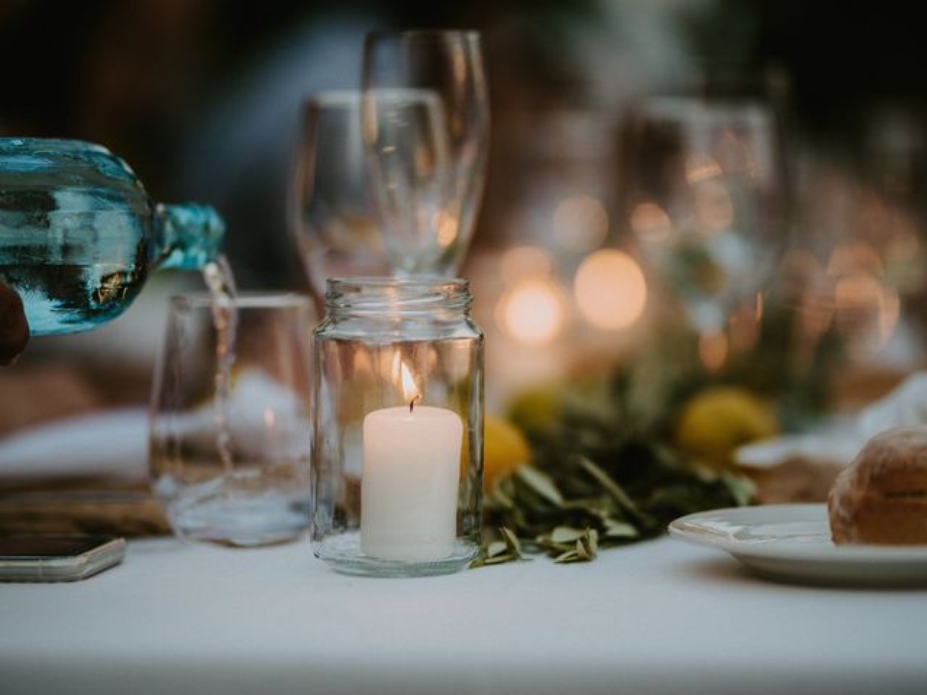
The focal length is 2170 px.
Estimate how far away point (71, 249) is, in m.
0.963
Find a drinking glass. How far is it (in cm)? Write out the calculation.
Location: (233, 419)
Edge pixels: (228, 543), (239, 297)
Size in pixels = √((239 − 228)² + (543 − 297)²) = 246 px
Physical size ≈ 11.6 cm
Depth = focal length × physical size / size in pixels = 2170 × 11.6 / 246 = 102.3 cm
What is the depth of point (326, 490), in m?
0.967
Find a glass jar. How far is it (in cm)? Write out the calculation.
Location: (396, 429)
Edge pixels: (396, 574), (399, 281)
Size in pixels = √((399 − 396)² + (574 − 281)²) = 293 px
Physical size ≈ 13.0 cm
Depth = focal length × physical size / size in pixels = 2170 × 13.0 / 293 = 96.3 cm
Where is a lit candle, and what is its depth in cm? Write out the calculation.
Location: (410, 479)
Edge pixels: (404, 365), (406, 561)
Size in pixels = √((406 − 404)² + (561 − 365)²) = 196 px
Physical size ≈ 8.4 cm
Depth = focal length × physical size / size in pixels = 2170 × 8.4 / 196 = 93.0 cm
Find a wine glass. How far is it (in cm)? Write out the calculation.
Location: (426, 144)
Edge pixels: (423, 31), (429, 274)
Size in pixels = √((429 − 423)² + (274 − 31)²) = 243 px
Physical size ≈ 12.9 cm
Depth = focal length × physical size / size in pixels = 2170 × 12.9 / 243 = 115.2 cm
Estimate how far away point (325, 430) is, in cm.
97.1
